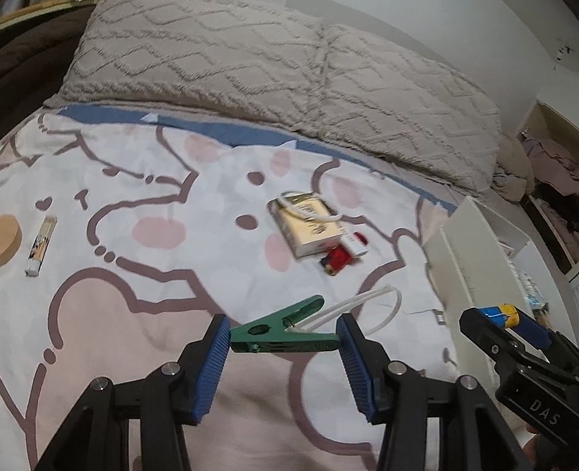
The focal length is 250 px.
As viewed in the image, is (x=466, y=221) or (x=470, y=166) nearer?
(x=466, y=221)

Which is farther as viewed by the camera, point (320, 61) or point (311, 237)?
point (320, 61)

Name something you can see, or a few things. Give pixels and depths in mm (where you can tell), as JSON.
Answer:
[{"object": "green clothespin", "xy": [283, 333], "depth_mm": 108}, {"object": "small tube", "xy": [39, 251]}, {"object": "wooden disc", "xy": [0, 241]}]

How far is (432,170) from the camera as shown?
0.602 meters

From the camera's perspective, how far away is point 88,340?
0.460 feet

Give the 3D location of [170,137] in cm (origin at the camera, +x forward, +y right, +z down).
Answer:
(33.1, -17.7, -15.2)

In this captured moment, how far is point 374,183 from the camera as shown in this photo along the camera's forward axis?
36.5cm

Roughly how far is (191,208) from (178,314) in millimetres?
131

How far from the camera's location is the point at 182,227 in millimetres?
252

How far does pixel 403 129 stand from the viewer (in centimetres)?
56.9

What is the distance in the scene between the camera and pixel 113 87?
38.8 centimetres

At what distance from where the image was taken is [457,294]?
27.3 cm

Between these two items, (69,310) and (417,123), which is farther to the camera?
(417,123)

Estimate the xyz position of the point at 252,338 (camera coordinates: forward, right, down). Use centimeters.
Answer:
(10.6, -1.7, 4.6)

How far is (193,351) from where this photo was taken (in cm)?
8.1

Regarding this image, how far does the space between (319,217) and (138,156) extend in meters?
0.262

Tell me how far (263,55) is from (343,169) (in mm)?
361

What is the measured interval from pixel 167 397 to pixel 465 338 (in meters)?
0.323
